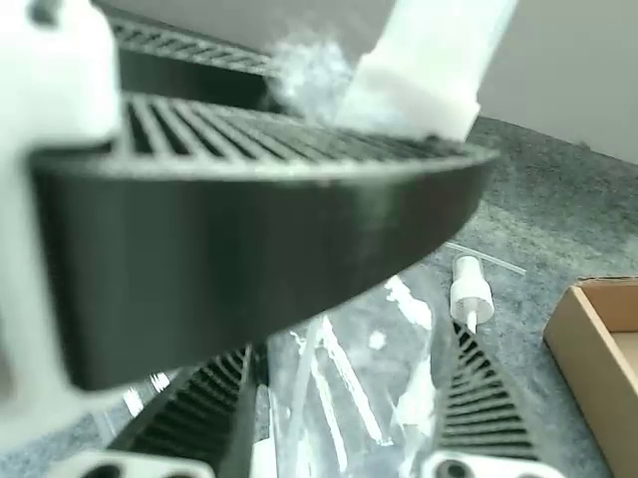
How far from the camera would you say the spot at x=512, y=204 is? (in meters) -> 0.351 meters.
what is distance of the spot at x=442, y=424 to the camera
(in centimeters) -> 8.8 centimeters.
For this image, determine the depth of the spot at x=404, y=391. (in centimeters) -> 9.4 centimeters.
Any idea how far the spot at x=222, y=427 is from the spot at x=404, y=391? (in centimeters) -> 3.7 centimeters.
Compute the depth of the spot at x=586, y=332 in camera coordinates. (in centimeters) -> 21.7 centimeters.
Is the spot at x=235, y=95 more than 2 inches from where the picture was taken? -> Yes.
